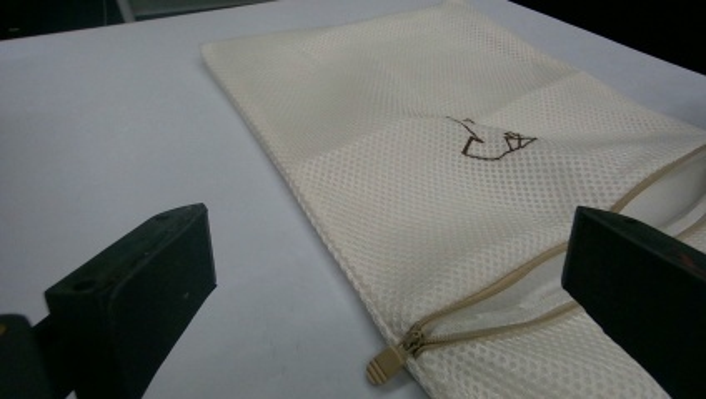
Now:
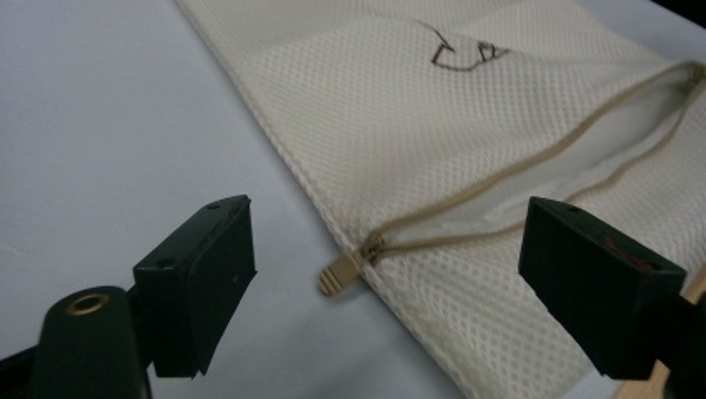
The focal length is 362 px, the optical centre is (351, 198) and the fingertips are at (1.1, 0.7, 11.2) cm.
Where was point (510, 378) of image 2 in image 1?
out of view
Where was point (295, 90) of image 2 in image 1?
[342, 191]
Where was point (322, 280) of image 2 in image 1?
[369, 370]
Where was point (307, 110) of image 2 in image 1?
[352, 209]
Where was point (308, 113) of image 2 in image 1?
[353, 212]
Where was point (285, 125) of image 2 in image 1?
[333, 224]
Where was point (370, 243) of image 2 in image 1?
[410, 338]
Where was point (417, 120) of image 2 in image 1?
[450, 211]
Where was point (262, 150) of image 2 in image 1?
[314, 248]
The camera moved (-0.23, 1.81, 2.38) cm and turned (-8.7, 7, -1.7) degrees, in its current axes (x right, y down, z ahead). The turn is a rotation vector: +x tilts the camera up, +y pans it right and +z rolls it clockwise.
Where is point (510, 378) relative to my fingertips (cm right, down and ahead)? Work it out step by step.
Same point in image 1: out of view, so can't triangulate
Depth by eye ≈ 12.8 cm
Right of the camera = (x - centre x) · depth / focal length = (510 - 351) · 12.8 / 362 = 5.6 cm
Down from the camera = (y - centre y) · depth / focal length = (378 - 198) · 12.8 / 362 = 6.4 cm
From the fingertips = (right, down, depth) - fingertips = (5.6, 6.4, 12.8) - (1.1, 0.7, 11.2) = (4.5, 5.7, 1.6) cm
Between the fingers? no
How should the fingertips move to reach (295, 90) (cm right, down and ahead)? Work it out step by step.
Same point in image 1: (342, 191)
Lens distortion: small
Without the rotation = (342, 191) rotated by (8.7, -7, 1.7) degrees = (298, 134)
Disparity in y = 134 - 90 = 44 px
Pixels from centre = 134 - 198 = -64 px
Depth = (focal length · move down - pixels from centre · move ahead) / disparity = (362 · 1.81 - (-64) · 2.38) / 44 = (655.22 - (-152.32)) / 44 = 807.54 / 44 = 18.4 cm
Right of the camera = (x - centre x) · depth / focal length = (295 - 351) · 18.4 / 362 = -2.8 cm
Down from the camera = (y - centre y) · depth / focal length = (90 - 198) · 18.4 / 362 = -5.5 cm
From the fingertips = (right, down, depth) - fingertips = (-2.8, -5.5, 18.4) - (1.1, 0.7, 11.2) = (-3.9, -6.2, 7.2) cm
Between the fingers? no
